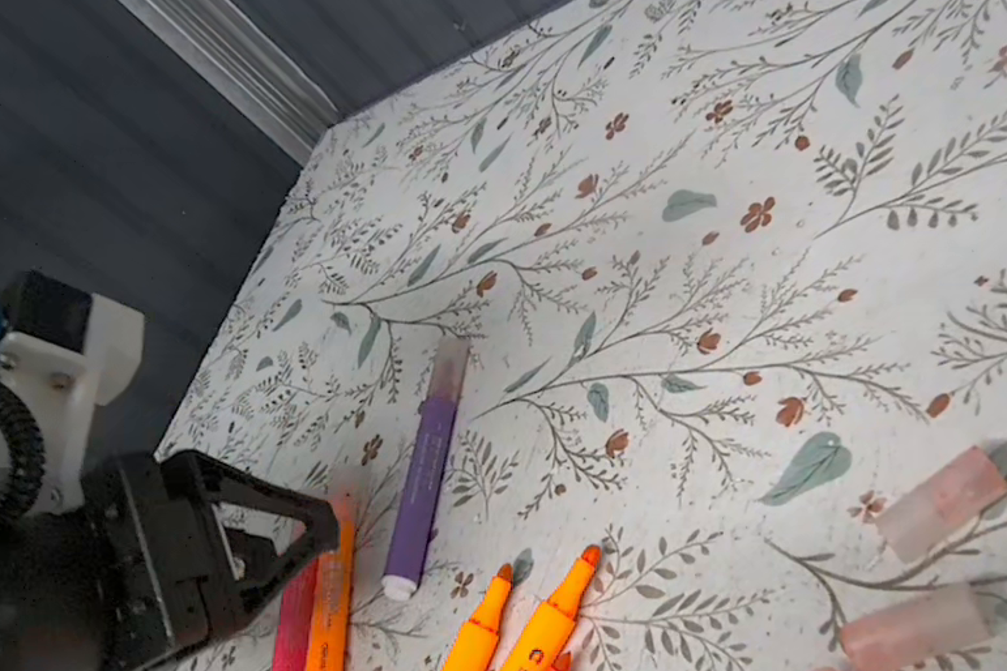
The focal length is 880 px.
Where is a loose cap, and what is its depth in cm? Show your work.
Pixel: (912, 628)
Opposite edges: (846, 659), (984, 606)
Size in pixels = sqrt((984 - 846)^2 + (659 - 606)^2) = 148 px
Real size ≈ 3.8 cm
Depth = focal length * real size / size in pixels = 880 * 3.8 / 148 = 22.6 cm
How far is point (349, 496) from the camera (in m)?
0.461
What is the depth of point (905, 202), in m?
0.325
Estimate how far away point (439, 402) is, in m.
0.432
